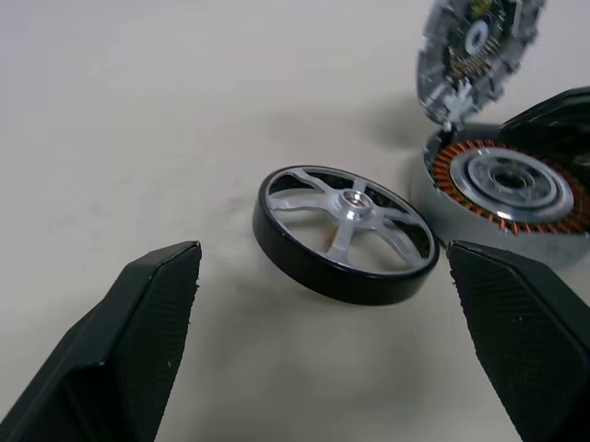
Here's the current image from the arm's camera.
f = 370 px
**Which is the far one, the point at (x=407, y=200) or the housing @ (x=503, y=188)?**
The point at (x=407, y=200)

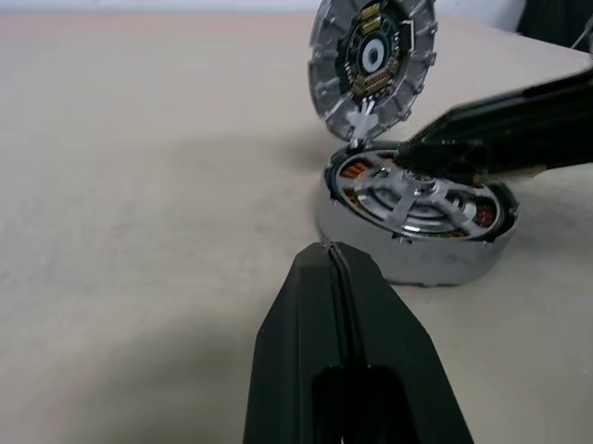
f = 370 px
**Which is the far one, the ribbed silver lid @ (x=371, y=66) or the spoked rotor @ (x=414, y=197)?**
The ribbed silver lid

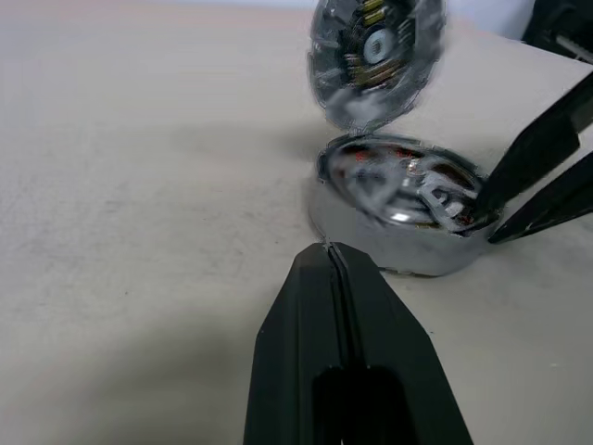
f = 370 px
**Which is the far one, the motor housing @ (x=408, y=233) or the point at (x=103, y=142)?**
The point at (x=103, y=142)

